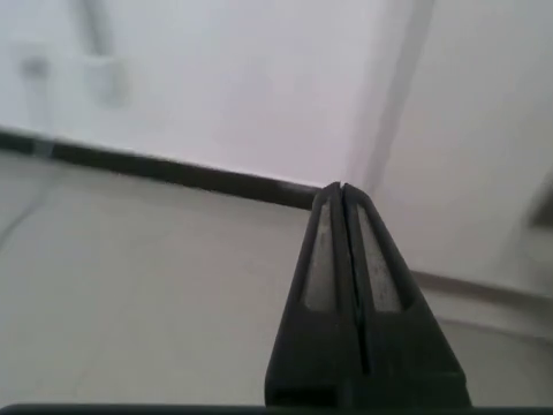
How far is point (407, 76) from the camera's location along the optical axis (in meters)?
0.491

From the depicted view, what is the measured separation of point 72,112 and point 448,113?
891mm

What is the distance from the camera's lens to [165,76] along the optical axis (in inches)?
34.53

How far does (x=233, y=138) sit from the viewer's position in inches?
36.99

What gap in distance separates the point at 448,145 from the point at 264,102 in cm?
45.9

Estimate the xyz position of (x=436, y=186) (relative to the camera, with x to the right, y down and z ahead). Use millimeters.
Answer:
(258, -35, 590)

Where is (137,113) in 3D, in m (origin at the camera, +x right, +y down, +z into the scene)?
(-0.338, -0.229, 0.946)

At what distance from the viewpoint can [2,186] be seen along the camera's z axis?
99.7 cm

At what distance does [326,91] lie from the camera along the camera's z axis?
827 millimetres

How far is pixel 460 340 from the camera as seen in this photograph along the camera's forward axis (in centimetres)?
77.5

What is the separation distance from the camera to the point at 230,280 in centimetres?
84.0

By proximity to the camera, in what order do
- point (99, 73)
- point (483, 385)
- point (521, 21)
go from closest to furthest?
point (521, 21)
point (483, 385)
point (99, 73)

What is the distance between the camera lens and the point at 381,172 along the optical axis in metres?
0.590

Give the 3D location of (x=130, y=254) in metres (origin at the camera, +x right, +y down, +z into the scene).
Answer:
(-0.329, 0.106, 0.875)

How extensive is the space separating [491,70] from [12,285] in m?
0.949

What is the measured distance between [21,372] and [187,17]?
0.734 m

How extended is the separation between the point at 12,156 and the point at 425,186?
3.534ft

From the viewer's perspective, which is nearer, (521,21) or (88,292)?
(521,21)

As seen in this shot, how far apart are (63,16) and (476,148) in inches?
34.36

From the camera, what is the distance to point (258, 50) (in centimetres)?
80.4

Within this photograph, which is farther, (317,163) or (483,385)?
(317,163)

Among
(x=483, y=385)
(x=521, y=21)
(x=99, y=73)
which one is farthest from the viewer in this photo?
(x=99, y=73)

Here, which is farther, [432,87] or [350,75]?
[350,75]
